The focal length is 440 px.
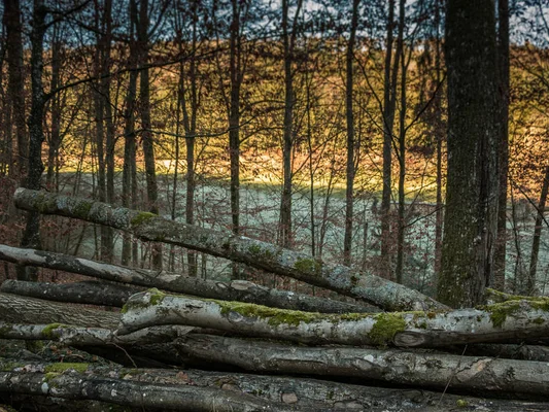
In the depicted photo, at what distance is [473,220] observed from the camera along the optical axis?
16.0ft

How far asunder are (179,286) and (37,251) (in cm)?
187

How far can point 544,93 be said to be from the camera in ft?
41.7

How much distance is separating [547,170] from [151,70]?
11.7 meters

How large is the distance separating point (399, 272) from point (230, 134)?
20.5ft

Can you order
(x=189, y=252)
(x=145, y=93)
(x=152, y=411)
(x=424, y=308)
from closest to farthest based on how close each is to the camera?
(x=152, y=411) < (x=424, y=308) < (x=145, y=93) < (x=189, y=252)

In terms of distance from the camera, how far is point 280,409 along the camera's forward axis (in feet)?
9.21

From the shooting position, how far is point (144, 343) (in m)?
3.52

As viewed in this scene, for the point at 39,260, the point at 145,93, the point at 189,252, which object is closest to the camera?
the point at 39,260

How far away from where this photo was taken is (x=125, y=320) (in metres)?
3.32

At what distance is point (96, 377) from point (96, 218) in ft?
6.96

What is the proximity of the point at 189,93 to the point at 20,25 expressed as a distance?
5.80m

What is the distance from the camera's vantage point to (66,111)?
1287 centimetres

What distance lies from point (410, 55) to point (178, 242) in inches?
442

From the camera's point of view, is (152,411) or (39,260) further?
(39,260)

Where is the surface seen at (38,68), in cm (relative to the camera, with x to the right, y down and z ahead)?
(-378, -221, 709)

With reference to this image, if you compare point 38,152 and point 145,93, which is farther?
point 145,93

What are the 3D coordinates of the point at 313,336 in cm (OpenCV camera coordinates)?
(28, 93, 310)

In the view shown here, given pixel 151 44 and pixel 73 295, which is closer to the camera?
pixel 73 295

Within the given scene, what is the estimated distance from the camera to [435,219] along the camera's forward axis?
1573 cm

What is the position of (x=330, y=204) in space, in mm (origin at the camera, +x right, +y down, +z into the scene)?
(2216, -62, 17345)

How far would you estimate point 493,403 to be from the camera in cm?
264

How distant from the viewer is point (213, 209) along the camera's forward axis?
13.7m
